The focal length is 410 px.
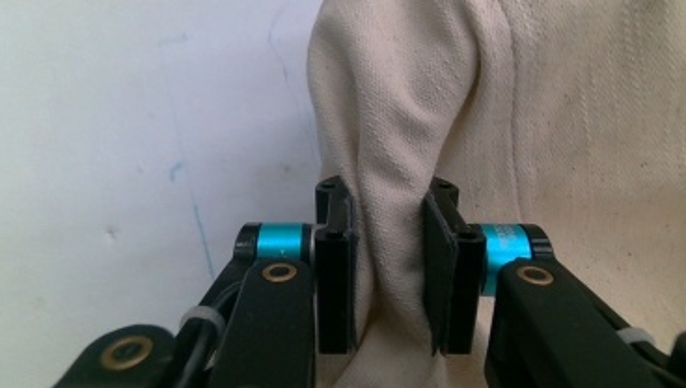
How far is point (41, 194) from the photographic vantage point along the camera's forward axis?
157mm

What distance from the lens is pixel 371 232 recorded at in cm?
9.4

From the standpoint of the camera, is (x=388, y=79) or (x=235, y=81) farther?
(x=235, y=81)

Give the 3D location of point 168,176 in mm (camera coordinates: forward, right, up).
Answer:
(163, -70, 7)

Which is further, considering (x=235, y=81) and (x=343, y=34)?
(x=235, y=81)

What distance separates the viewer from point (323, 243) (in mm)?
78

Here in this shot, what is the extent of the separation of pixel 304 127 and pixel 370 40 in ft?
0.282

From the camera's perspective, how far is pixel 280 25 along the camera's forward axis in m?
0.195

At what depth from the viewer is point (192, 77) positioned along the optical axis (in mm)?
181

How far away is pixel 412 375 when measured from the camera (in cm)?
10.2

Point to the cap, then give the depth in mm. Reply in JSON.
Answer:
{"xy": [547, 107], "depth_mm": 115}

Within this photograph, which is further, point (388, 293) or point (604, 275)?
point (604, 275)

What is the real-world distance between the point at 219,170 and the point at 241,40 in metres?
0.067

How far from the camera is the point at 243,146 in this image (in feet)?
0.558

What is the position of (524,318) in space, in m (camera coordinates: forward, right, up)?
(0.063, 0.028, -0.019)

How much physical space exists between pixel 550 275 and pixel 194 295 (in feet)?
0.397

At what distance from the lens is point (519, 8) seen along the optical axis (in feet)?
0.305
